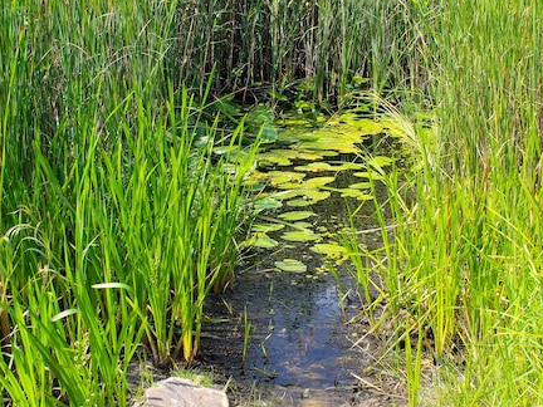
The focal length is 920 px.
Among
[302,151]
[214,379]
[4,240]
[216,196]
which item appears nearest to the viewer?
[4,240]

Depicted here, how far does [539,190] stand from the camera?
288 centimetres

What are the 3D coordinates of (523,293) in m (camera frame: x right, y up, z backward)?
(0.63, -0.22, -2.27)

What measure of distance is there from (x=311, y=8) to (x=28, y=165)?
3.14 meters

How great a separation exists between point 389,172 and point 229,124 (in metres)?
1.15

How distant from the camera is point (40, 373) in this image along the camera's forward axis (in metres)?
1.99

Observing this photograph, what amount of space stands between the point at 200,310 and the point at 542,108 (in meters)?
1.35

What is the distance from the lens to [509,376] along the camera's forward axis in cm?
205

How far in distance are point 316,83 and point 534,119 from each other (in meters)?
2.70

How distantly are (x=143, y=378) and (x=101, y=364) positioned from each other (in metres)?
0.66

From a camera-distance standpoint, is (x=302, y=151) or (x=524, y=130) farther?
(x=302, y=151)

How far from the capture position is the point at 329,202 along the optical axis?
4.24m

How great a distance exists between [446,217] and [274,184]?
1.44 m

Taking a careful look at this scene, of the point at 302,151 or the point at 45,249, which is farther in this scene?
the point at 302,151

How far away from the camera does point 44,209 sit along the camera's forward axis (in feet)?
8.70

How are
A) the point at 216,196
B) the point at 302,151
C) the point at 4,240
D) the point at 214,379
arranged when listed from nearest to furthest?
the point at 4,240 < the point at 214,379 < the point at 216,196 < the point at 302,151

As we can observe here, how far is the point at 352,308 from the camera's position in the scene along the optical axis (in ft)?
11.0

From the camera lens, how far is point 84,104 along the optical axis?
3.02 meters

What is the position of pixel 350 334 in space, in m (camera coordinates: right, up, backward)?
(0.27, -0.45, -3.15)

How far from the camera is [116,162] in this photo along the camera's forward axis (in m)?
2.91

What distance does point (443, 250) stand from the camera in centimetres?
289

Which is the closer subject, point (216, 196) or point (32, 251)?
point (32, 251)

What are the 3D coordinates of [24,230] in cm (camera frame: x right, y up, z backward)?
(-69, -8, -259)
